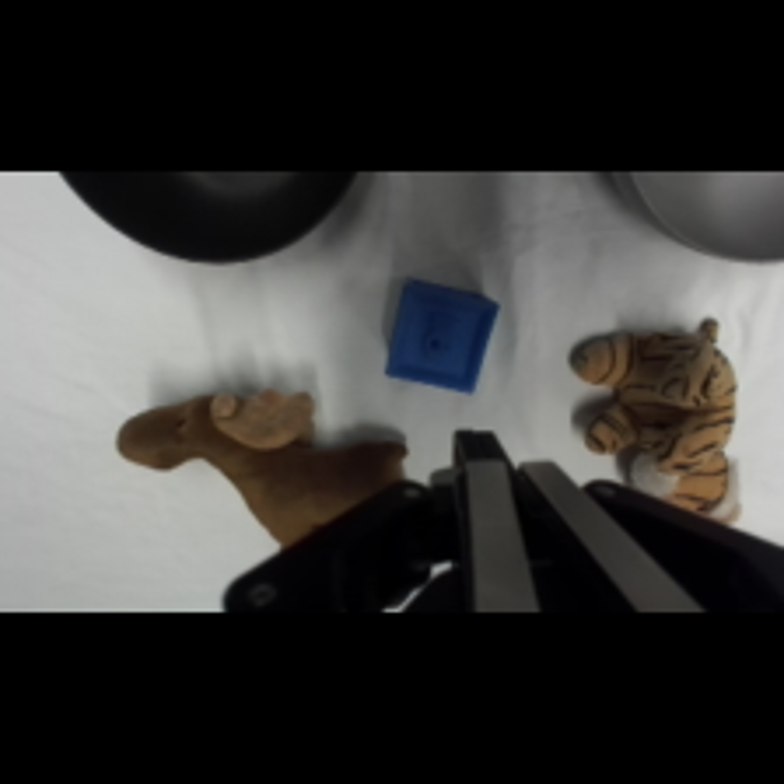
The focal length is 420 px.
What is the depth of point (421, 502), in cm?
10.8
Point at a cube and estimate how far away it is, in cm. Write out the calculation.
Position in the image: (439, 334)
Edges: (392, 326), (485, 345)
Span in the image = √((485 - 392)² + (345 - 326)²) = 95 px
True span ≈ 5.6 cm
Distance from the camera = focal length · true span / span in the image = 420 · 5.6 / 95 = 24.8 cm
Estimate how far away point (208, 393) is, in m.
0.32
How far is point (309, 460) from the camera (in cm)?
28.7
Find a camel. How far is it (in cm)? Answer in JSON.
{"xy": [264, 446], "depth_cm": 26.3}
